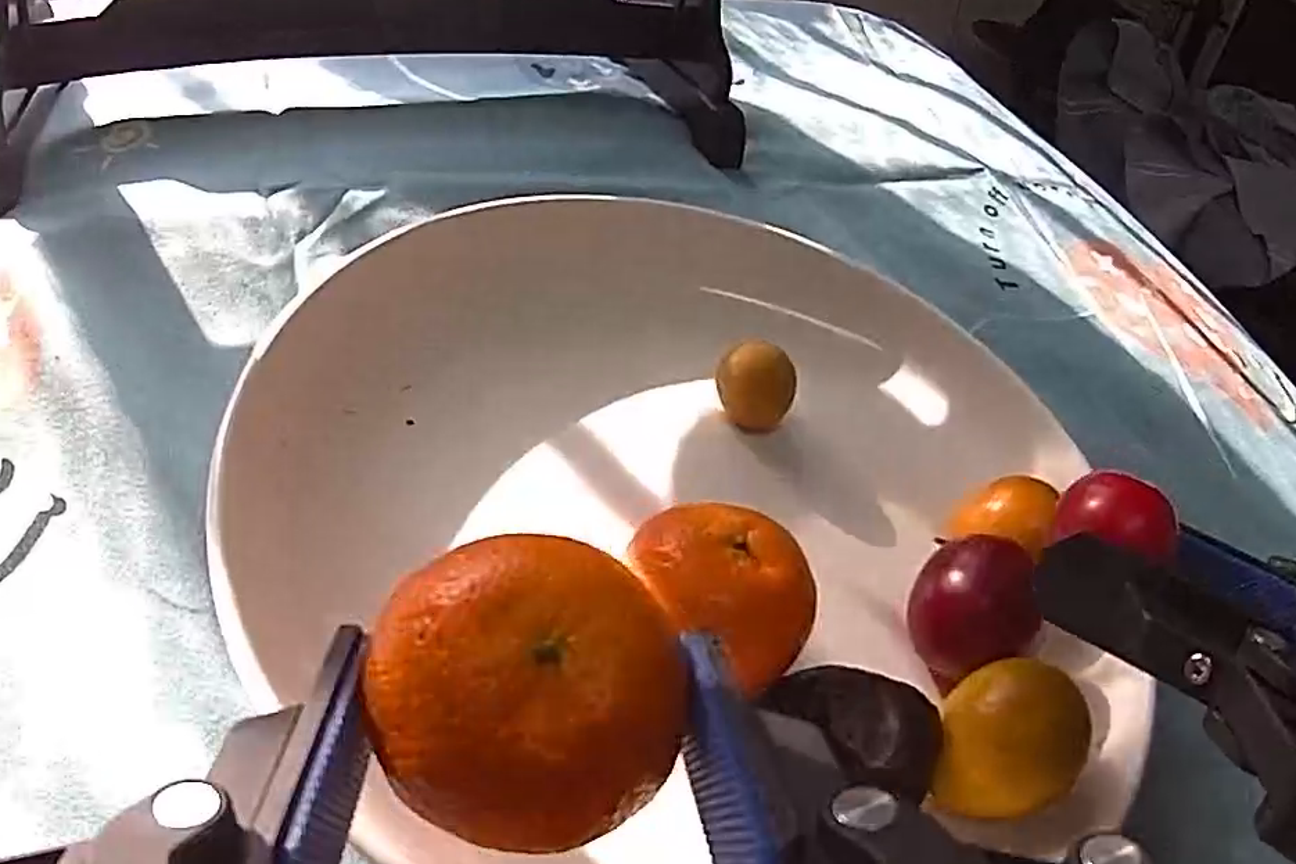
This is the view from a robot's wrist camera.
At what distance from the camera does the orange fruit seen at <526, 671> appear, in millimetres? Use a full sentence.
The orange fruit seen at <526, 671> is at a depth of 99 millimetres.

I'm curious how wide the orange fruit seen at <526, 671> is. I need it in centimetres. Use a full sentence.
The orange fruit seen at <526, 671> measures 4.1 centimetres across.

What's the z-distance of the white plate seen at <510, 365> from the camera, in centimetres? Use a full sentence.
In this image, the depth of the white plate seen at <510, 365> is roughly 26.0 centimetres.

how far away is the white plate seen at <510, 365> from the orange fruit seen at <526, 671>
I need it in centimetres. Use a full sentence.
The distance of the orange fruit seen at <526, 671> from the white plate seen at <510, 365> is about 16.9 centimetres.

